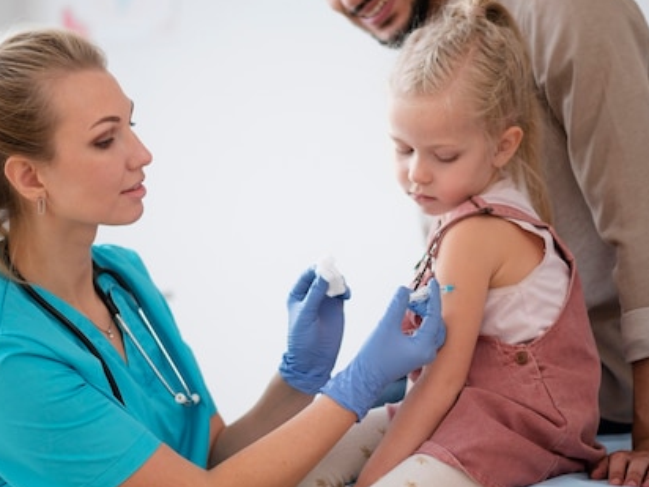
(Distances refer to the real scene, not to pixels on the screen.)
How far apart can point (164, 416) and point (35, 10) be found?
2404mm

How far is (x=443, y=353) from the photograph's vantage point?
124cm

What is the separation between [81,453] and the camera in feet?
3.93

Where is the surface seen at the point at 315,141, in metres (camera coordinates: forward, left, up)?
(2.88, 0.02, 0.29)

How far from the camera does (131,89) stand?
3280 millimetres

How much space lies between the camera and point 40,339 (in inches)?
48.8

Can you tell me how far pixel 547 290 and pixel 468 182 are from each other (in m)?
0.18

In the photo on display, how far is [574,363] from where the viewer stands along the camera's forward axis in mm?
1277

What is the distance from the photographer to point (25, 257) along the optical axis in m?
1.39

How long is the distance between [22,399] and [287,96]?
6.10ft

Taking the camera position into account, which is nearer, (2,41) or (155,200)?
(2,41)

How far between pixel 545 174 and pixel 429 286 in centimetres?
42

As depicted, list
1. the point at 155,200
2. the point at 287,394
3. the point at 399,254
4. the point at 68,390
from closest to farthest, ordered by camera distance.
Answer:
the point at 68,390 < the point at 287,394 < the point at 399,254 < the point at 155,200

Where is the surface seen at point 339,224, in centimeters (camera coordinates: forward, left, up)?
(282, -4, 5)

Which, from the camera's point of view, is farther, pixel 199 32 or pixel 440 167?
pixel 199 32

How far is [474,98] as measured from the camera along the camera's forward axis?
1.31m

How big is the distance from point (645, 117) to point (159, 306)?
2.56 feet

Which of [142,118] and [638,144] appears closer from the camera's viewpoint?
[638,144]

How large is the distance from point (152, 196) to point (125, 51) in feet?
1.60

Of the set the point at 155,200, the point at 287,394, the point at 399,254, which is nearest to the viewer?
the point at 287,394

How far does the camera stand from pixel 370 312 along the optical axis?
2.73 meters

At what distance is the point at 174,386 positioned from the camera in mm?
1466

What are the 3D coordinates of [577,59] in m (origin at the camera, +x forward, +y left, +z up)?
(1.44, -0.36, 0.26)
